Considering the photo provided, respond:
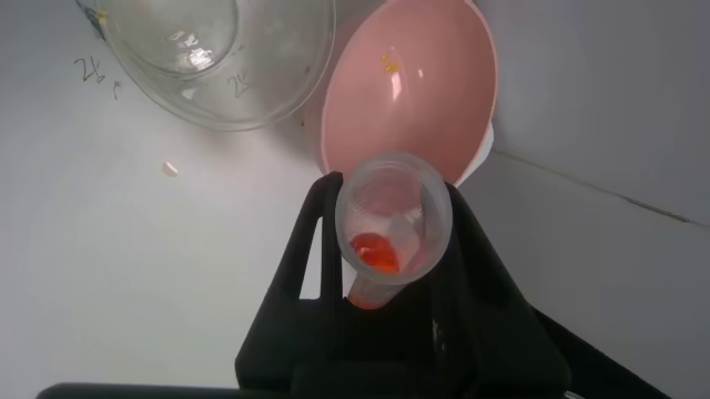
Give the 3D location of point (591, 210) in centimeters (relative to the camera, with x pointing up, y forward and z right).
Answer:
(-0.7, 37.9, 25.4)

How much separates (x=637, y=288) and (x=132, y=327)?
1.618 feet

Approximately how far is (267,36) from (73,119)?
0.393 feet

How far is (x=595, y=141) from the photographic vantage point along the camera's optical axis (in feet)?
1.035

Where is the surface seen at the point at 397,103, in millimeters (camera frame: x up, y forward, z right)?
(81, 291, 36)

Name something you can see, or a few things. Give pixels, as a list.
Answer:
- beaker [211, 55]
- tube [391, 226]

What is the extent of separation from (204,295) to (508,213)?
0.413 metres

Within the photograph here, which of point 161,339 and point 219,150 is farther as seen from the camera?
point 161,339

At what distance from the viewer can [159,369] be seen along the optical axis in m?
0.287

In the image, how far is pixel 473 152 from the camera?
28.1 centimetres

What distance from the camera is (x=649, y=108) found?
0.850ft

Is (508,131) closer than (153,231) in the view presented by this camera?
No

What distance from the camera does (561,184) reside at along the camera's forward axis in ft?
1.273

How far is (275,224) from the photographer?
0.293m

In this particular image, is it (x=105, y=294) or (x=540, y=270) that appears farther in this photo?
(x=540, y=270)

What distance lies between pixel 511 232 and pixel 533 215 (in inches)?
2.95

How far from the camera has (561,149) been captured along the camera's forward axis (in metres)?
0.353

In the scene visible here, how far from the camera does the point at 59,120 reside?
7.40 inches
